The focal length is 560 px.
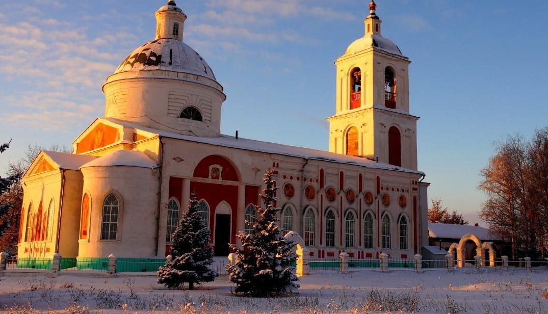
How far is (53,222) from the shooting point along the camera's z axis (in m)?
29.5

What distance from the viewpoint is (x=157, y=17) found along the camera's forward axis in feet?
118

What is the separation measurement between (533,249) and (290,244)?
31.3 meters

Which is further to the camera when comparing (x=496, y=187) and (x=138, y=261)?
(x=496, y=187)

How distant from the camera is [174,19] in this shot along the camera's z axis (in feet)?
117

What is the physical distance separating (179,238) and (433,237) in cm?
3755

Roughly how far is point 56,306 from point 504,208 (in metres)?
36.7

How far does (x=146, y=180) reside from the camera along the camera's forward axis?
27.7 meters

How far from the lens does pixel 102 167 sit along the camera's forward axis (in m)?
27.5

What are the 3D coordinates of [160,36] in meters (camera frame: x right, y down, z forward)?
(-7.04, -7.45, 35.61)

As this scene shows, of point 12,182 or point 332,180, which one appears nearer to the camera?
point 12,182

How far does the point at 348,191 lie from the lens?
117 ft

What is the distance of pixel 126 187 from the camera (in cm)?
2725

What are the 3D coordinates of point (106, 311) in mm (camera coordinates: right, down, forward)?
(-3725, 3433, 12660)

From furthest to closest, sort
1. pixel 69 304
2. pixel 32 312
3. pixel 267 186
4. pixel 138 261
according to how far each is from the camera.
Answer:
pixel 138 261
pixel 267 186
pixel 69 304
pixel 32 312

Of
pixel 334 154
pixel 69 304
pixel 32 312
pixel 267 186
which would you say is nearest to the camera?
pixel 32 312

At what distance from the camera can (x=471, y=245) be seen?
173ft

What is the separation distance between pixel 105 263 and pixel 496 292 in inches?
670

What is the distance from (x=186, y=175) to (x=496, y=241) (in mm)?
34787

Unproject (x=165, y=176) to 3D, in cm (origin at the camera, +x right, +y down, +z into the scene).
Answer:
(-534, 95, 2821)

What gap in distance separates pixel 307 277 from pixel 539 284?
31.2ft

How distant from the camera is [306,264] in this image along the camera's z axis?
25878 millimetres

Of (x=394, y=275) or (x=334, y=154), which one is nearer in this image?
(x=394, y=275)
